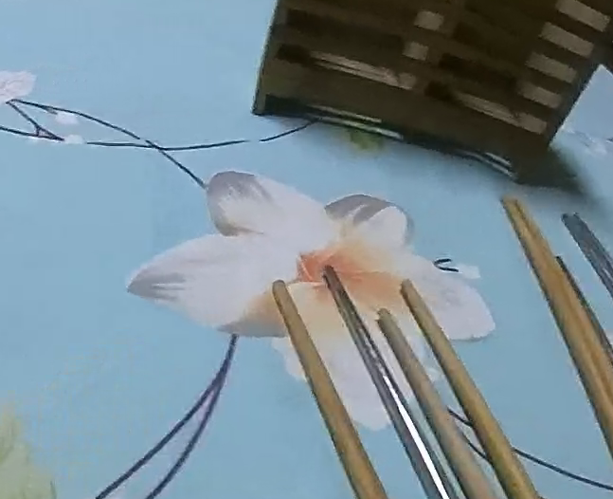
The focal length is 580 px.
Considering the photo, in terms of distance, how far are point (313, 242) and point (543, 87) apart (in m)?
0.14

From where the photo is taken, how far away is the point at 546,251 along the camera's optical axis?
231mm

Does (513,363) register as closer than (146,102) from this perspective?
Yes

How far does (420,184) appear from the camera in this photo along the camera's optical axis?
0.24 meters

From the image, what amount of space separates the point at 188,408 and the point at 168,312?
3.1cm

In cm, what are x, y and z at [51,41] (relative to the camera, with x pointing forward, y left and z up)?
(26.6, 12.9, 11.1)

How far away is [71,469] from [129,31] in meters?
0.24

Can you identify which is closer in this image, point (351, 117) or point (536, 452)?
point (536, 452)

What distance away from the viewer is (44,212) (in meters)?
0.17

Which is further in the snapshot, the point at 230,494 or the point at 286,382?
the point at 286,382

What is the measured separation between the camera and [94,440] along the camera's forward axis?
122 mm

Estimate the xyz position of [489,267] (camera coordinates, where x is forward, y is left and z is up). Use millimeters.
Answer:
(214, -69, -6)

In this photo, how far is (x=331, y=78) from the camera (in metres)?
0.25

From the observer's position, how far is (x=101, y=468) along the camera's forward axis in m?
0.12

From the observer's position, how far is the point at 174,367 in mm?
144

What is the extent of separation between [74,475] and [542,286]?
179 millimetres

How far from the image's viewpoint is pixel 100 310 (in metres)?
0.15
